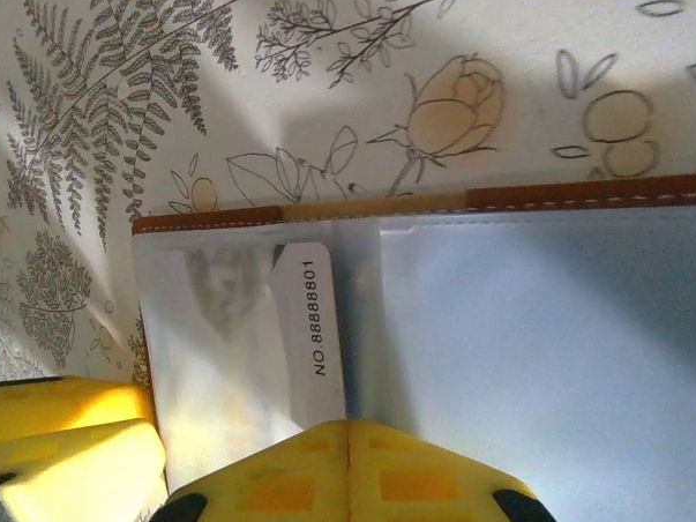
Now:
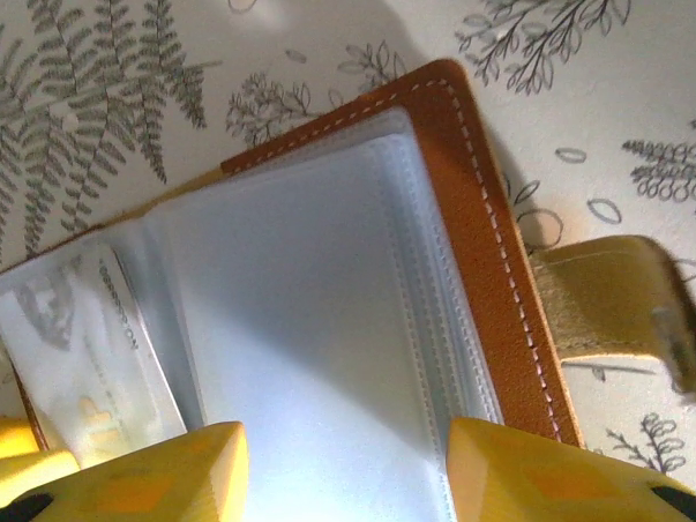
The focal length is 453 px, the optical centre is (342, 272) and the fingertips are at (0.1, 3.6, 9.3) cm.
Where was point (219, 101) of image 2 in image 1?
[250, 37]
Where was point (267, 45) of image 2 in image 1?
out of view
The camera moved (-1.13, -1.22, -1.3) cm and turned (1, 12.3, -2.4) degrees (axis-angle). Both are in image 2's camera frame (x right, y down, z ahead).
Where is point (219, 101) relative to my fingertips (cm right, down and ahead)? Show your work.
In image 1: (250, 37)
Lens distortion: small
Without the rotation = (250, 37) rotated by (-1, -12.3, 2.4) degrees = (155, 26)
Disparity in y = 26 − 101 = -75 px
Pixels from centre = 26 − 272 = -246 px
Depth = (focal length × move down − pixels from centre × move ahead) / disparity = (453 × (-1.22) − (-246) × (-1.3)) / (-75) = (-552.66 − 319.8) / (-75) = -872.46 / (-75) = 11.6 cm
Right of the camera = (x − centre x) × depth / focal length = (219 − 342) × 11.6 / 453 = -3.1 cm
Down from the camera = (y − centre y) × depth / focal length = (101 − 272) × 11.6 / 453 = -4.4 cm
From the fingertips = (right, down, depth) − fingertips = (-3.1, -4.4, 11.6) − (0.1, 3.6, 9.3) = (-3.2, -8.0, 2.3) cm
If I closed now, would that point be between the fingertips? no
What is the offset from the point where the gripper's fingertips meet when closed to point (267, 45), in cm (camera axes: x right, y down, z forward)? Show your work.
In image 1: out of view, so can't triangulate
Estimated depth ≈ 10.7 cm
Right of the camera = (x − centre x) × depth / focal length = (267 − 342) × 10.7 / 453 = -1.8 cm
Down from the camera = (y − centre y) × depth / focal length = (45 − 272) × 10.7 / 453 = -5.4 cm
From the fingertips = (right, down, depth) − fingertips = (-1.8, -5.4, 10.7) − (0.1, 3.6, 9.3) = (-1.9, -9.0, 1.4) cm
If I closed now, would that point be between the fingertips? no
